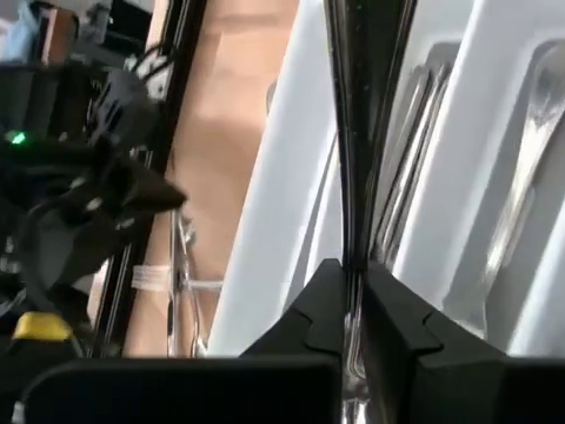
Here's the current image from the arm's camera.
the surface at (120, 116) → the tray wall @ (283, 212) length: 13 cm
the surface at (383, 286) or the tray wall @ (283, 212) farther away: The tray wall @ (283, 212)
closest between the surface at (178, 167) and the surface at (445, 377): The surface at (445, 377)
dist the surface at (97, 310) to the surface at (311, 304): 57 cm
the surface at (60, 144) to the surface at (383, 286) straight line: 27 cm
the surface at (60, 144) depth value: 28 cm
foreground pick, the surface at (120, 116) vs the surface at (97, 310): The surface at (120, 116)
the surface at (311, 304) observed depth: 7 cm
